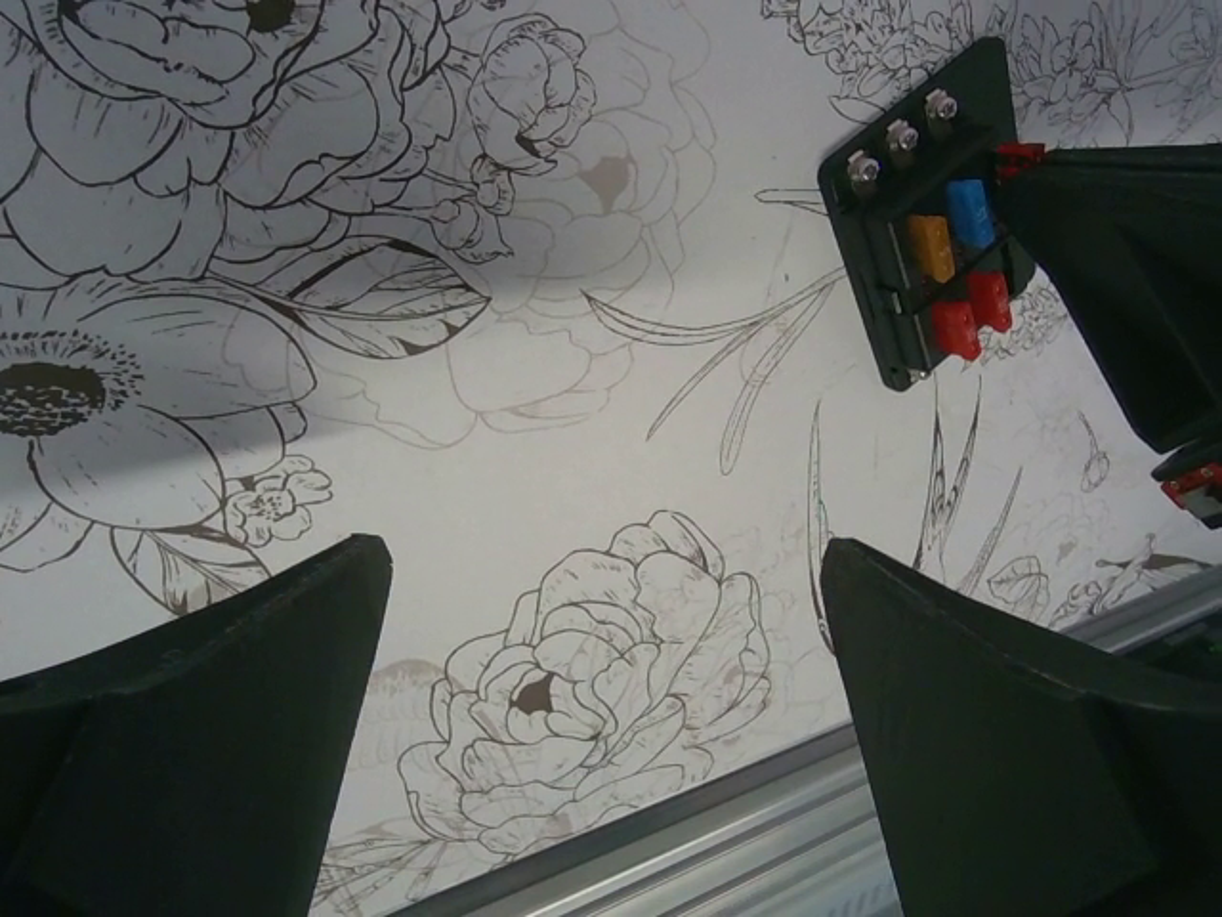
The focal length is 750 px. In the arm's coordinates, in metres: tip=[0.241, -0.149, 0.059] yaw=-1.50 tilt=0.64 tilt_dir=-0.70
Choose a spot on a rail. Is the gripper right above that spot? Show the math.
Rail: pixel (764, 824)
Spot straight below the gripper: (488, 450)
Gap right in the picture ~ 0.115 m
Gap up in the picture ~ -0.207 m
Picture right, in the arm's axes = (cos(yaw), sin(yaw)) = (cos(-1.50), sin(-1.50)) = (0.071, -0.997)
Picture up, in the arm's axes = (-sin(yaw), cos(yaw)) = (0.997, 0.071)
Move = gap right * picture right + gap up * picture up = 0.115 * (0.071, -0.997) + (-0.207) * (0.997, 0.071) = (-0.198, -0.129) m
New position = tip + move = (0.241, -0.149) + (-0.198, -0.129) = (0.043, -0.278) m
Length of the move = sqrt((-0.198)**2 + (-0.129)**2) = 0.236 m
Lined up (within 0.02 m)? 0.236 >= 0.02, so no
